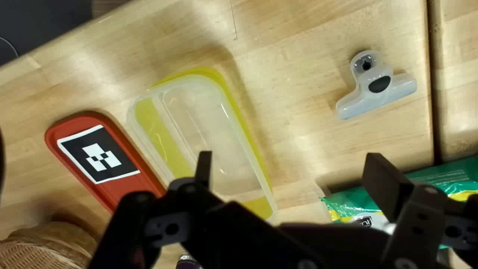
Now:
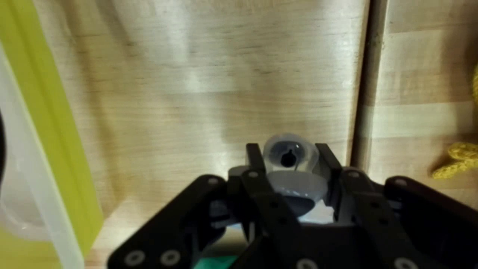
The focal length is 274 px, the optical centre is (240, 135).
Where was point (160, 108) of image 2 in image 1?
[296, 109]
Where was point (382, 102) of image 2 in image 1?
[449, 65]
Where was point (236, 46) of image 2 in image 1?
[340, 61]
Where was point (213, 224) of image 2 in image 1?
on the gripper
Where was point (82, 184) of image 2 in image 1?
[262, 164]
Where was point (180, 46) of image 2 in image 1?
[304, 71]
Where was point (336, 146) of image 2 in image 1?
[419, 101]
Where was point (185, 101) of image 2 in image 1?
[311, 101]
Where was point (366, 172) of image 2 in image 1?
[445, 111]
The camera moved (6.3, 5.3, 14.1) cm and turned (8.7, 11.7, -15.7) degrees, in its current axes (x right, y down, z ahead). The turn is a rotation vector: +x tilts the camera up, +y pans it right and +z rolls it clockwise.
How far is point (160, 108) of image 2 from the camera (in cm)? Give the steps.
Match in image 1: (296, 109)
Lens distortion: small
Corrected for the turn = (296, 109) rotated by (-8.7, -11.7, 15.7) degrees = (239, 159)
Shift in x = 239 − 160 = 79 px
Pixels from centre = 239 − 240 = -1 px
Depth = (focal length × move right − pixels from centre × move ahead) ÷ shift = (274 × 6.3 − (-1) × 14.1) ÷ 79 = (1726.2 − (-14.1)) ÷ 79 = 1740.3 ÷ 79 = 22.0 cm
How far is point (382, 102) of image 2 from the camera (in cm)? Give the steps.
Match in image 1: (449, 65)
Lens distortion: small
Corrected for the turn = (449, 65) rotated by (-8.7, -11.7, 15.7) degrees = (374, 157)
Shift in y = 157 − 102 = 55 px
Pixels from centre = 157 − 135 = 22 px
Depth = (focal length × move down − pixels from centre × move ahead) ÷ shift = (274 × 5.3 − 22 × 14.1) ÷ 55 = (1452.2 − 310.2) ÷ 55 = 1142 ÷ 55 = 20.8 cm
